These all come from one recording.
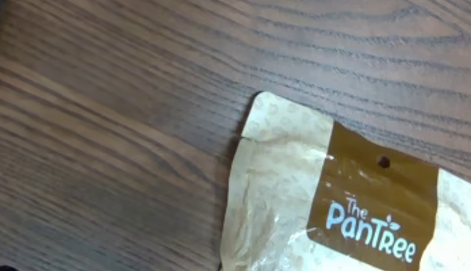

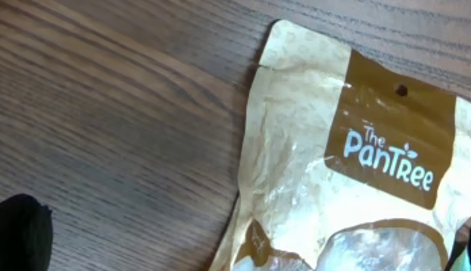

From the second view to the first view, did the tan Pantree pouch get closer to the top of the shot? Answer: no
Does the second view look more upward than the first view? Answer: no
